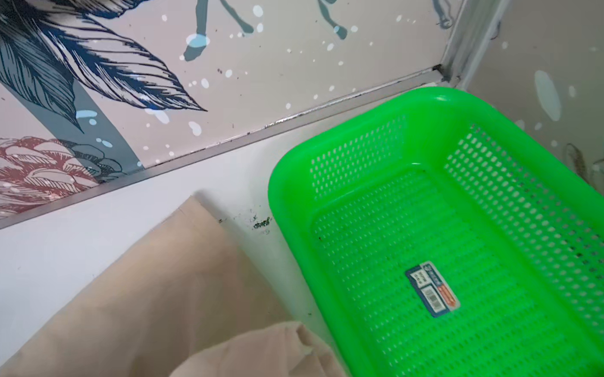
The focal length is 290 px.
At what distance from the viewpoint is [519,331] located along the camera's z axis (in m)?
0.327

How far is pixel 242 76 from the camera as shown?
448mm

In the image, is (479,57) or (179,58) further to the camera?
(479,57)

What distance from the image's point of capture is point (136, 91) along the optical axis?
40.2 cm

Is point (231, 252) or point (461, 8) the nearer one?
point (231, 252)

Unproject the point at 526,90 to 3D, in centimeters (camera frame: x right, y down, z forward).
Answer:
(30.8, -12.6, 46.5)

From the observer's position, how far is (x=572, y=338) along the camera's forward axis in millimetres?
322

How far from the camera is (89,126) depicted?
41.0 centimetres

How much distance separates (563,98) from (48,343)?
72.5 centimetres

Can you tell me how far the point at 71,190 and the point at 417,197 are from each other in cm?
56.5

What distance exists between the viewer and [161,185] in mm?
448

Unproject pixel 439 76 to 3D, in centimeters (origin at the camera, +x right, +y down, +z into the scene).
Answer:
(23.3, -17.9, 55.7)

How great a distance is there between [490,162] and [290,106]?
0.984ft

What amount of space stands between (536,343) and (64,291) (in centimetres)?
57.5

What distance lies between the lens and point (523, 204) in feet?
1.124

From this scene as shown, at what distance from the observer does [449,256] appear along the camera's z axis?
0.368 m

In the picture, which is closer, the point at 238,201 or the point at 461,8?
the point at 238,201

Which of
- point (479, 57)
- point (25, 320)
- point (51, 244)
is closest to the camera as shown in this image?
point (25, 320)

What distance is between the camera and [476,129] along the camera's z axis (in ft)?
1.192

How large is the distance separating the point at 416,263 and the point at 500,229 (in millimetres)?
101

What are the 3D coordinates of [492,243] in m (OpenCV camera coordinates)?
(0.220, 0.062, 0.374)

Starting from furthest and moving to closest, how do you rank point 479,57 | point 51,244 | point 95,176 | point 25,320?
point 479,57 → point 95,176 → point 51,244 → point 25,320

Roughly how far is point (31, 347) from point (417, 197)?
54.5 centimetres
